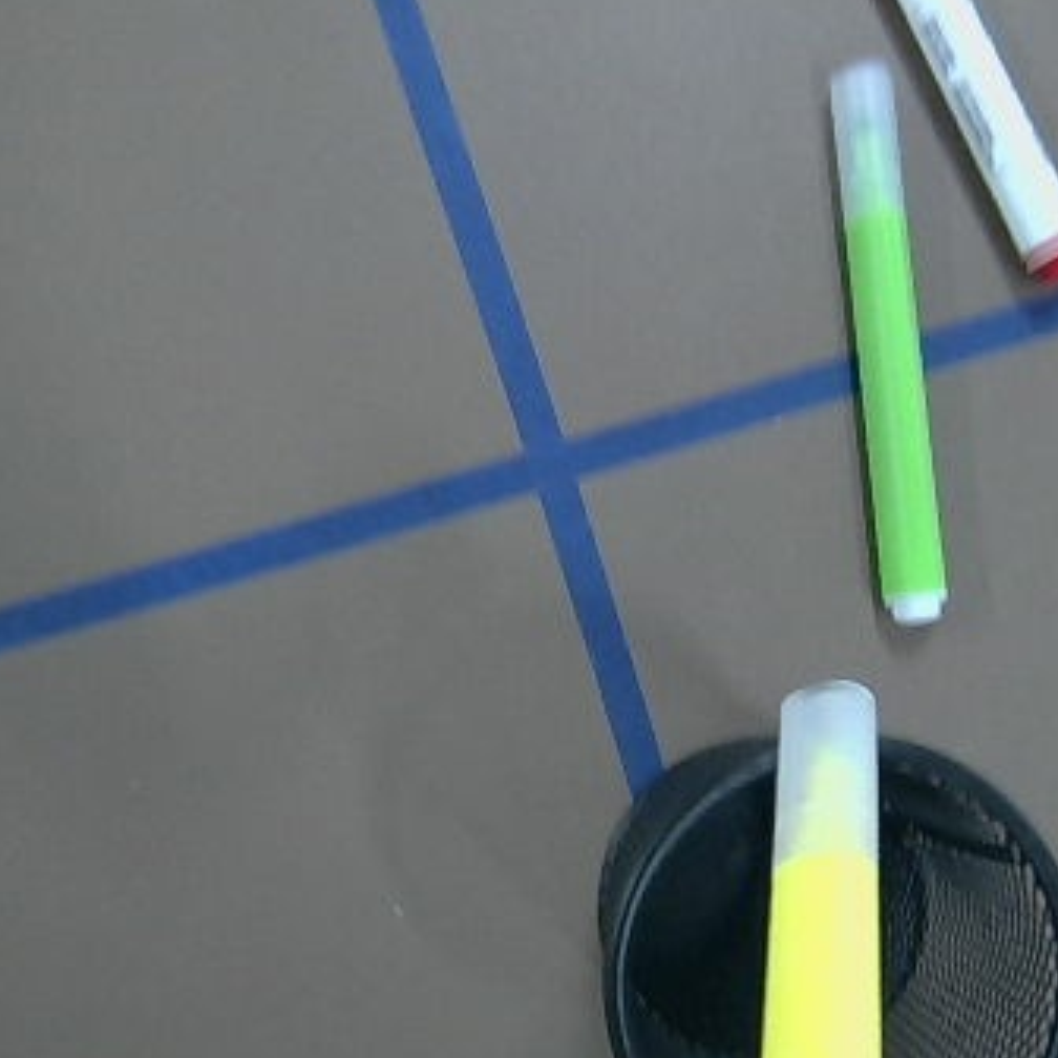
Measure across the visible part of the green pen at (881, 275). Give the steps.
Real size ≈ 13.8 cm
Opposite edges: (860, 64), (916, 625)
Size in pixels = √((916 - 860)² + (625 - 64)²) = 564 px
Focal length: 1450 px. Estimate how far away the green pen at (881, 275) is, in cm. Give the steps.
Depth = focal length × real size / size in pixels = 1450 × 13.8 / 564 = 35.5 cm
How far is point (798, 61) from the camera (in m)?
0.362
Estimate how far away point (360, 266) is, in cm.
35.1
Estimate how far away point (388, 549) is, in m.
0.352
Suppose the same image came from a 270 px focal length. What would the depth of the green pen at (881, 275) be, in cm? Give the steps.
Depth = focal length × real size / size in pixels = 270 × 13.8 / 564 = 6.6 cm
